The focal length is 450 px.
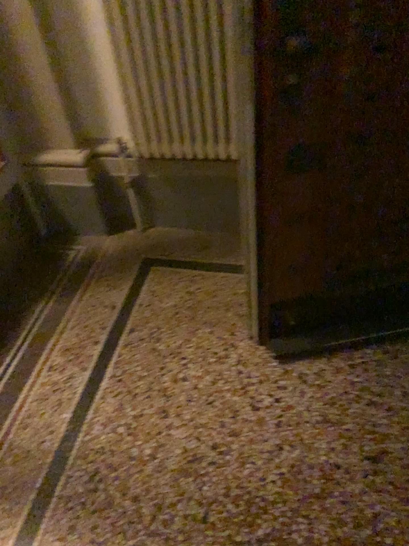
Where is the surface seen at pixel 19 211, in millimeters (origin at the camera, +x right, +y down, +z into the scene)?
(-839, -255, 2062)

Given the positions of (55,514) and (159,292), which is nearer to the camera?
(55,514)

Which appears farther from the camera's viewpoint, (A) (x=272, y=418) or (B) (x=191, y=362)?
(B) (x=191, y=362)

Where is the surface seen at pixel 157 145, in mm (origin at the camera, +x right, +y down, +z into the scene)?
(-186, -495, 1836)

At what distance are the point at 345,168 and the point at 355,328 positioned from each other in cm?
69

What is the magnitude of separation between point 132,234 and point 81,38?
0.87 meters

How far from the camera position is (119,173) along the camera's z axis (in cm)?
203

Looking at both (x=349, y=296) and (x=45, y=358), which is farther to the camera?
(x=45, y=358)

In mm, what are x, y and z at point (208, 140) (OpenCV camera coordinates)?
(21, -499, 1791)

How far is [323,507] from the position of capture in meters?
1.25

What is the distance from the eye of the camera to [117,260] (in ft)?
6.82

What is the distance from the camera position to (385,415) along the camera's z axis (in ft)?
4.67

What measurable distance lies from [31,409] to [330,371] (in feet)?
3.37

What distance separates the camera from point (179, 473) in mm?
1344

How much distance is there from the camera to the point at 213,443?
55.3 inches

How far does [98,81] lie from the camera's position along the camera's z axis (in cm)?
180

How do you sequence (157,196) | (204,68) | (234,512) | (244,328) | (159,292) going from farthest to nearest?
1. (157,196)
2. (159,292)
3. (244,328)
4. (204,68)
5. (234,512)

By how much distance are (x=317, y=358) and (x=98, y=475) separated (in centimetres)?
82

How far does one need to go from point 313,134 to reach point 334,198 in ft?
0.70

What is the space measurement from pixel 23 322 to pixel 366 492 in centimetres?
138

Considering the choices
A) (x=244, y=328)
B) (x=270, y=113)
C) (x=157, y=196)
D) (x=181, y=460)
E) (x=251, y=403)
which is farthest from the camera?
(x=157, y=196)

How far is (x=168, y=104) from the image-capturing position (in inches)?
67.2

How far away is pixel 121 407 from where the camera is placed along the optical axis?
1521mm
